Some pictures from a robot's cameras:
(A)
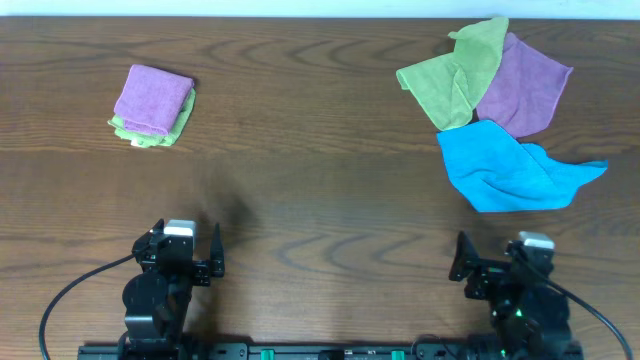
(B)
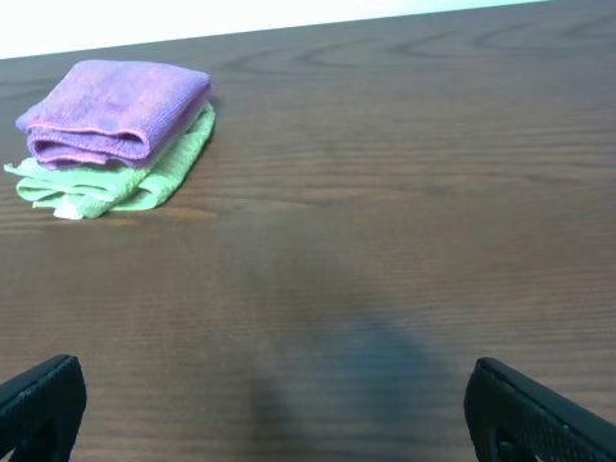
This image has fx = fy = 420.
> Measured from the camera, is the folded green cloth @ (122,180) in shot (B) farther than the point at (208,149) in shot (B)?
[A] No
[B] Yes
[A]
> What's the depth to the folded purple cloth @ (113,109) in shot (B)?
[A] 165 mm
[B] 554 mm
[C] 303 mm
[C]
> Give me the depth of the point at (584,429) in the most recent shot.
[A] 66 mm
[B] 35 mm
[A]
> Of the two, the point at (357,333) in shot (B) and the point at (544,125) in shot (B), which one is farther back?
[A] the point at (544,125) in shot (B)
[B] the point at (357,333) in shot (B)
[A]
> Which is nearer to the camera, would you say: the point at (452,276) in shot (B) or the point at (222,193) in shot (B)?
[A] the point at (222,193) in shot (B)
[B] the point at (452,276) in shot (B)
[B]
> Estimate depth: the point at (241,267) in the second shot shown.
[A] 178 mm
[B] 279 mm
[B]
